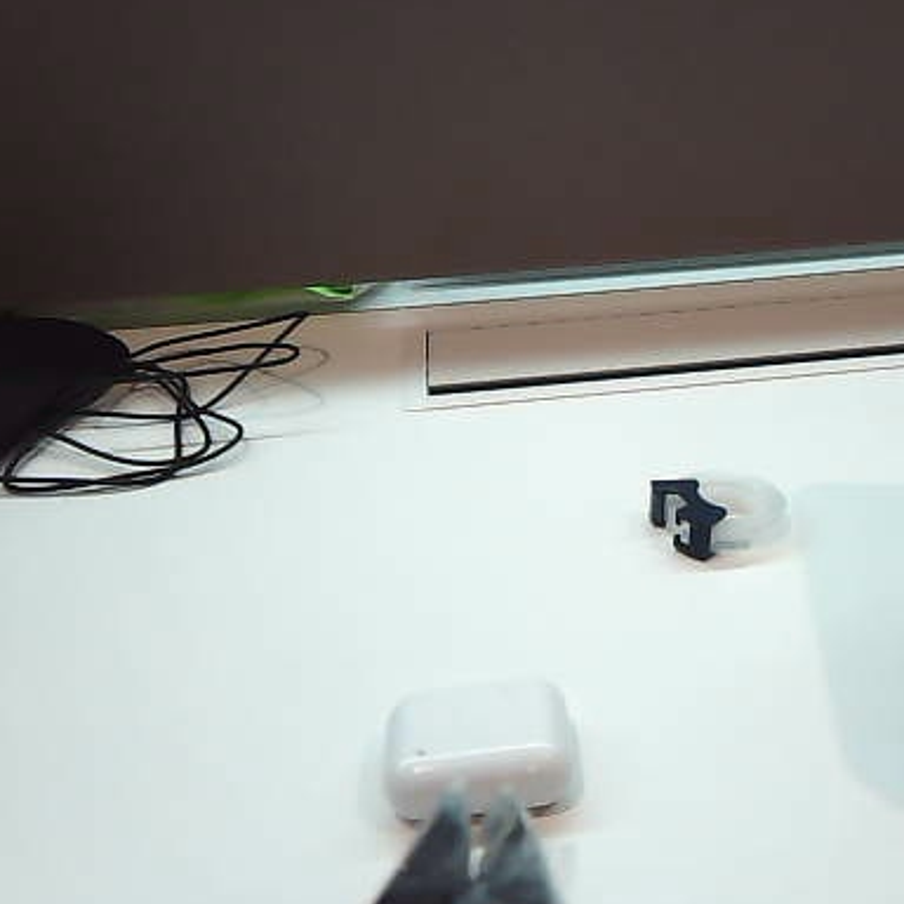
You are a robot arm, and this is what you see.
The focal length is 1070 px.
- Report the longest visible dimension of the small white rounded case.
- ~5.6 cm.
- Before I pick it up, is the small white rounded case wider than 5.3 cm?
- No.
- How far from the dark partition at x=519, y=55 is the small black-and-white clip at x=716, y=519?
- ~32.5 cm.
